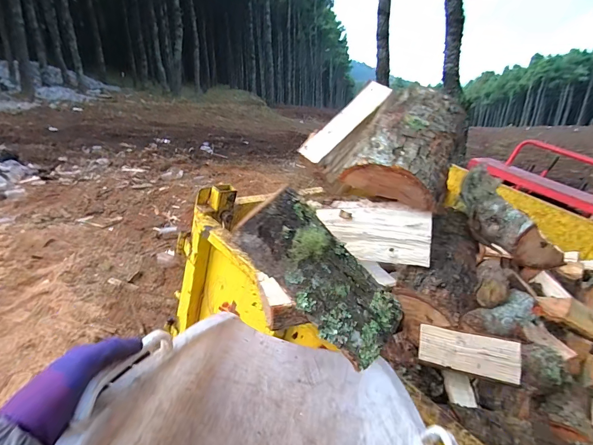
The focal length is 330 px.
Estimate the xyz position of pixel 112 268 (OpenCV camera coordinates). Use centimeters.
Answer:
(-121.4, 30.1, 220.4)

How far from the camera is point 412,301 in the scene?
0.52 m

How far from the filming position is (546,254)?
1.594ft

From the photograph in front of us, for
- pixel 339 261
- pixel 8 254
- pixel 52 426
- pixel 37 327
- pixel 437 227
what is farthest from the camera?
pixel 8 254

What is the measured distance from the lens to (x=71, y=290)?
194.9 centimetres

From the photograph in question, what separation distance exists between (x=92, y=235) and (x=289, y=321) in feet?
7.79

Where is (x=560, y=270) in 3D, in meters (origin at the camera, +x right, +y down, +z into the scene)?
(1.243, 0.225, 1.573)

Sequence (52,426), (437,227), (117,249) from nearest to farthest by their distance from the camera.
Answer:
(52,426) → (437,227) → (117,249)

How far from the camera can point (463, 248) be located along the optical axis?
1.949 feet

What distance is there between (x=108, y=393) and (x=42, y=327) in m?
1.77

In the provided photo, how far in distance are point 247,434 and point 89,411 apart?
0.23 metres

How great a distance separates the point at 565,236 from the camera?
5.907ft

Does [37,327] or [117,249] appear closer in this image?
[37,327]

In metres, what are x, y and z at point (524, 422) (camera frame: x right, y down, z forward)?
(0.550, 0.483, 0.806)

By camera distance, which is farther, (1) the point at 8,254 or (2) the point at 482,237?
(1) the point at 8,254

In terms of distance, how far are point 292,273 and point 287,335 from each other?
1.438 ft

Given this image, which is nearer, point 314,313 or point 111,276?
point 314,313

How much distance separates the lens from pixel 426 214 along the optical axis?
49.7 cm

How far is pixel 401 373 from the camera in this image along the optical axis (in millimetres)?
890

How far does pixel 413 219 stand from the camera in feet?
1.67

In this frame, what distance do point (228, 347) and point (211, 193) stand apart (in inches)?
18.74

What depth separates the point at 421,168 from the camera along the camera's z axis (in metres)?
0.45

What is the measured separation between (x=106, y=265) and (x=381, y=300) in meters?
2.25
